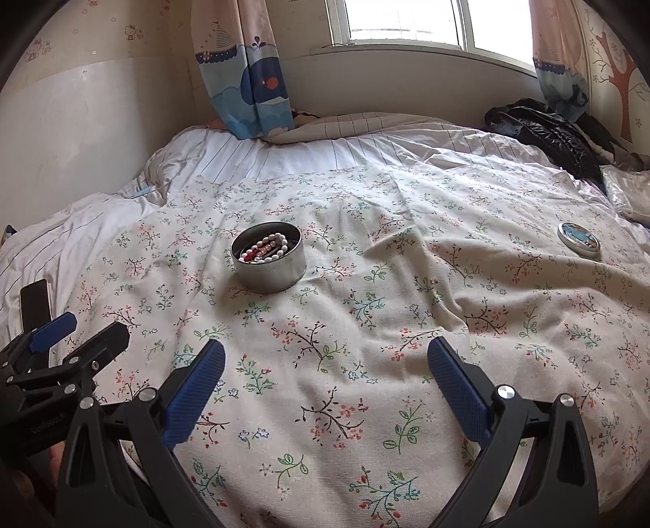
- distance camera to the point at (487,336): 21.5 cm
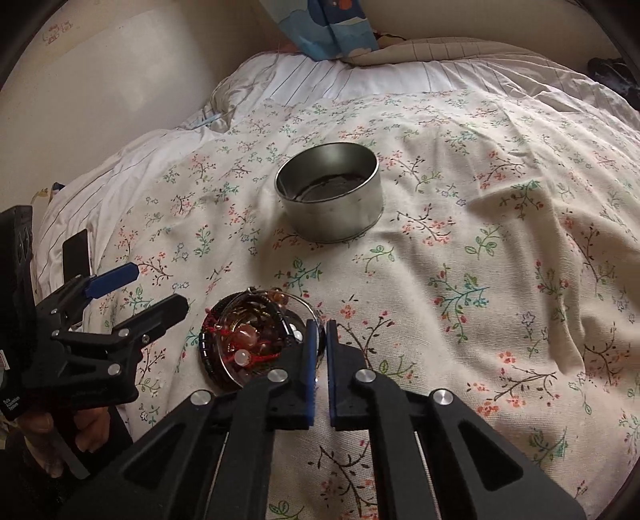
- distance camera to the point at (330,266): 20.6 cm
